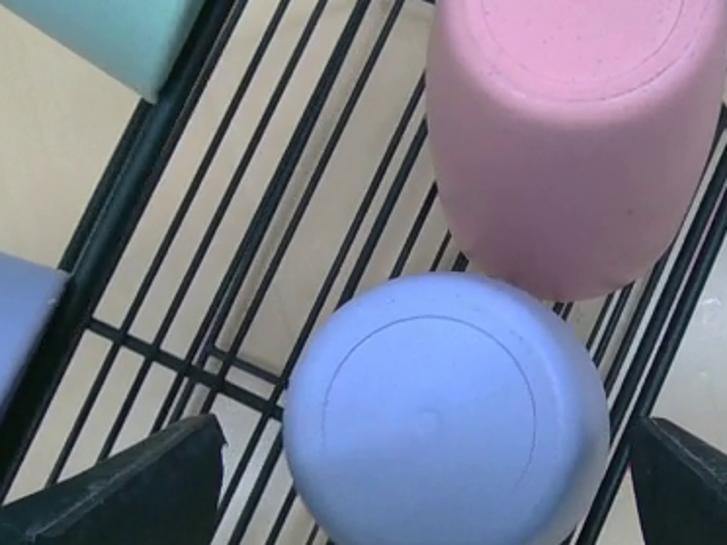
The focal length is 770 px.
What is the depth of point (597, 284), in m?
0.216
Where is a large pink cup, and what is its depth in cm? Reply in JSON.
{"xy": [577, 53], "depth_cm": 13.9}
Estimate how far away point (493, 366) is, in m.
0.135
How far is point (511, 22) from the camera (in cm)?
14.0
